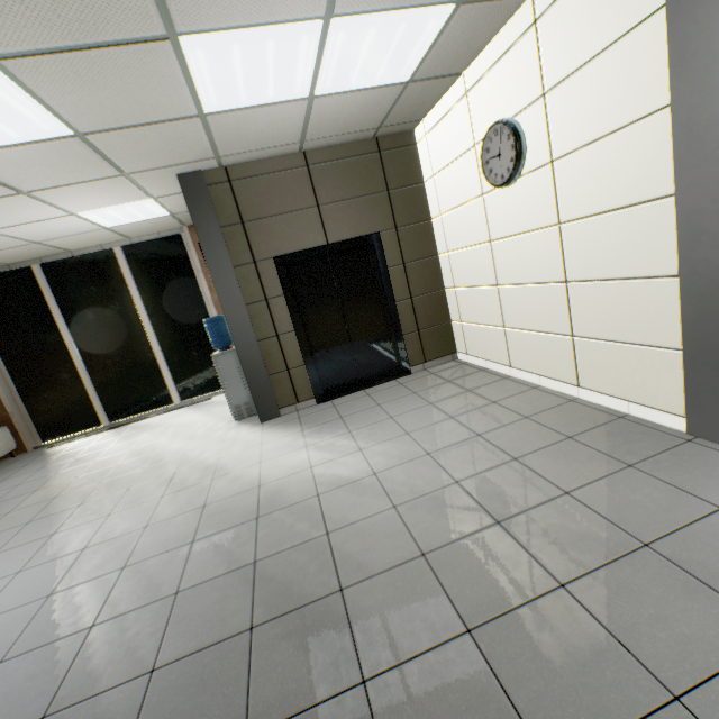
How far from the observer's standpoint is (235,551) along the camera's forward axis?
2537mm

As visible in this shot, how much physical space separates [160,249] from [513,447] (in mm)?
7083

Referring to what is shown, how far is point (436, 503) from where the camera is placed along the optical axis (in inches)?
97.8

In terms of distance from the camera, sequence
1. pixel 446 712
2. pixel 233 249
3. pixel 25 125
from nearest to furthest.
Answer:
pixel 446 712 → pixel 25 125 → pixel 233 249

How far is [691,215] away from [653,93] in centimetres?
77

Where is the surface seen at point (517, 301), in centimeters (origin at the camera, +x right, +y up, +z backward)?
(171, 63, -390)

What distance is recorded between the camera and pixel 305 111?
11.8 ft

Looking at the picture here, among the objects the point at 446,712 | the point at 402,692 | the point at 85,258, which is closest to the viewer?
the point at 446,712

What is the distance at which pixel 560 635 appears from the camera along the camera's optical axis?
1.50 meters

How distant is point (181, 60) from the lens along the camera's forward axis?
245 cm

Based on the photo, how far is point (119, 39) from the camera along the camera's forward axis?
2135 millimetres

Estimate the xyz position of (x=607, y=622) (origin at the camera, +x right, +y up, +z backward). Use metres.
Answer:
(1.03, -1.10, -1.50)

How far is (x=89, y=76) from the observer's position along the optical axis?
93.3 inches

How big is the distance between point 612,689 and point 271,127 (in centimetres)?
472

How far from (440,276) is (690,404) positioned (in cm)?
344

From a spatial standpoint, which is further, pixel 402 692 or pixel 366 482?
pixel 366 482

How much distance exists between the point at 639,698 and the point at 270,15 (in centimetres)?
380

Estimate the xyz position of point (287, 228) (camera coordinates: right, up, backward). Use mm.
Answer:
(-951, 1718, -4719)

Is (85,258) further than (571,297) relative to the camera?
Yes

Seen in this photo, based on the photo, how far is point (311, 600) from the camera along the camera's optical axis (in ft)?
6.49

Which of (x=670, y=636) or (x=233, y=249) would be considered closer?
(x=670, y=636)

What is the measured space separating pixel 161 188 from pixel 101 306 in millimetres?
3478

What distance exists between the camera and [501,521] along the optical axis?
2.18 meters
